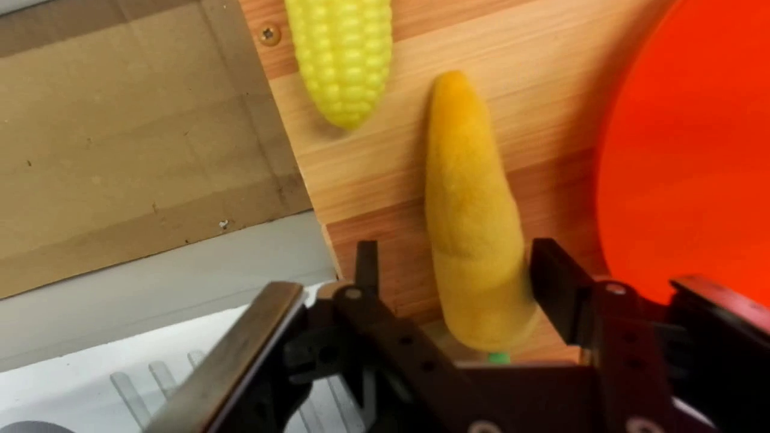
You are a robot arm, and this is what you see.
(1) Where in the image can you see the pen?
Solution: I can't find the pen in this picture.
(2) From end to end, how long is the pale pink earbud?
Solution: No pale pink earbud in view, so I can't say.
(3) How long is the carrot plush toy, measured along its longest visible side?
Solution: Physically, the carrot plush toy is about 10.5 centimetres in length.
